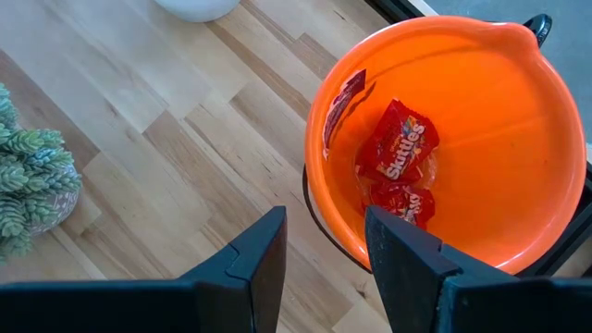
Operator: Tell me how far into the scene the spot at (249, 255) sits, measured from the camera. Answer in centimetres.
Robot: Close to 6.7 cm.
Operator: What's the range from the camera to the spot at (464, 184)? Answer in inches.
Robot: It's roughly 10.4 in from the lens.
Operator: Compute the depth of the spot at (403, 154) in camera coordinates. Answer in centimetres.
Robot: Roughly 28.9 cm.
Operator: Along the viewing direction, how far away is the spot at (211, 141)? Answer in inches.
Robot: 12.6 in.
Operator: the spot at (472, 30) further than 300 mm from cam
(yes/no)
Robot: no
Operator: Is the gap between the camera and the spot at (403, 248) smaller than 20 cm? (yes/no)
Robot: yes
